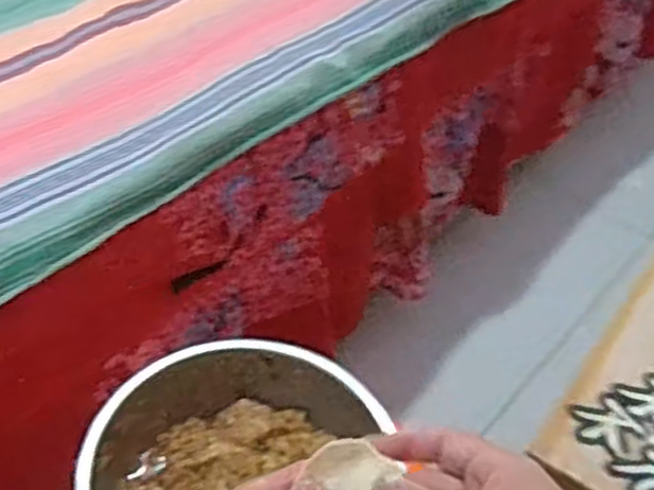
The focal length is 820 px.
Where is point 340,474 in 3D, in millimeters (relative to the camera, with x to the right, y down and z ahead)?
(5, 109, 382)

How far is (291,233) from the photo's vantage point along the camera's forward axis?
83.8 centimetres

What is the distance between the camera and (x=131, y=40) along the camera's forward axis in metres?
0.750

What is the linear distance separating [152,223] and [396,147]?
34.2 centimetres

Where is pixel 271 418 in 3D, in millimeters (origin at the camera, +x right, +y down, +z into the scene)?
(-46, 140, 646)

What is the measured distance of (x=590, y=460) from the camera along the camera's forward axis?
0.432 m

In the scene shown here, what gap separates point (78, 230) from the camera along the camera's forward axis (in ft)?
2.027

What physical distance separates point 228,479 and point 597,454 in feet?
0.938

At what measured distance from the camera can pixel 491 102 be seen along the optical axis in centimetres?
107.0

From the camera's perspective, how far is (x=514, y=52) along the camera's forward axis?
1062 millimetres

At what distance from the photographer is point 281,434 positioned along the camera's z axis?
2.114 ft

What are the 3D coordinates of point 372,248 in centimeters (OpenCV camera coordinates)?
(5.3, 0.7, 102.0)

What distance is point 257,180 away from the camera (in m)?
0.762

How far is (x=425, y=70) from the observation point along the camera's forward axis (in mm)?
920

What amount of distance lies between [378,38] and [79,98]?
294 millimetres
